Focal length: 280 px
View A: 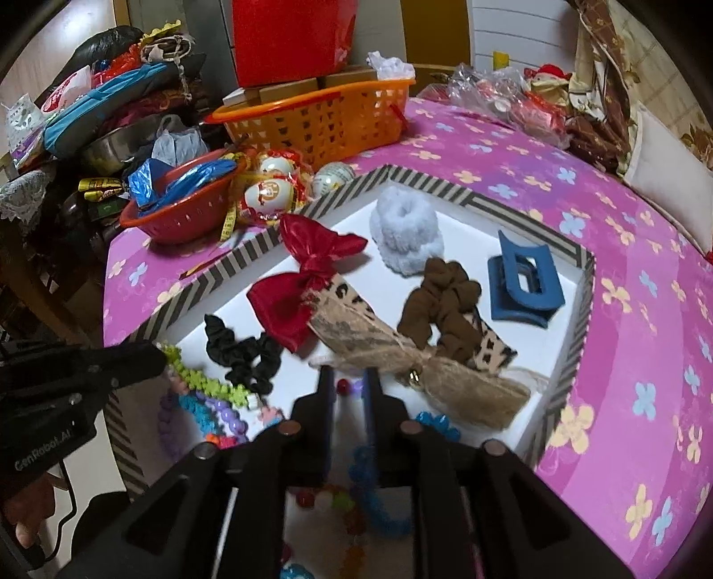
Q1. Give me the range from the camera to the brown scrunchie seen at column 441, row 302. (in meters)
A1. approx. 0.152 meters

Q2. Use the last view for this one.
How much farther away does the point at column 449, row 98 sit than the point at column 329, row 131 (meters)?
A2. approx. 0.238 meters

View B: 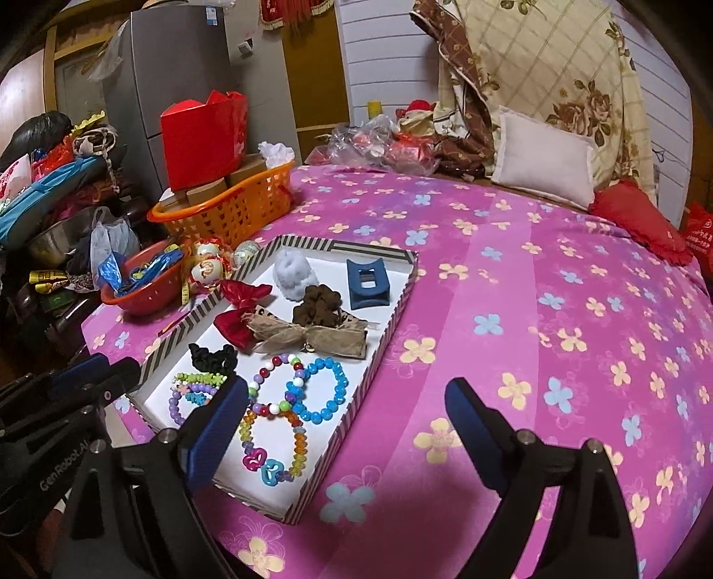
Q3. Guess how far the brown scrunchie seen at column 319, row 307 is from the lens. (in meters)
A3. approx. 0.301 meters

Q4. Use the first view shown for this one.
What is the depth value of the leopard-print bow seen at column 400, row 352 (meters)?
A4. approx. 0.128 meters

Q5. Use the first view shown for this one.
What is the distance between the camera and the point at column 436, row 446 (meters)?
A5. approx. 0.067 meters

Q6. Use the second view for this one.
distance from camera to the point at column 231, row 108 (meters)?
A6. approx. 0.373 meters

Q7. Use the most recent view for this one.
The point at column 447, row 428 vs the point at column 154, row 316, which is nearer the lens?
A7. the point at column 447, row 428

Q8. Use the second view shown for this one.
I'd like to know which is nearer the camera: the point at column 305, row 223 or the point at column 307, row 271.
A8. the point at column 307, row 271

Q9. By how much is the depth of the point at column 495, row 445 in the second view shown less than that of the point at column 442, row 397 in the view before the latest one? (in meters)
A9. 0.060 meters

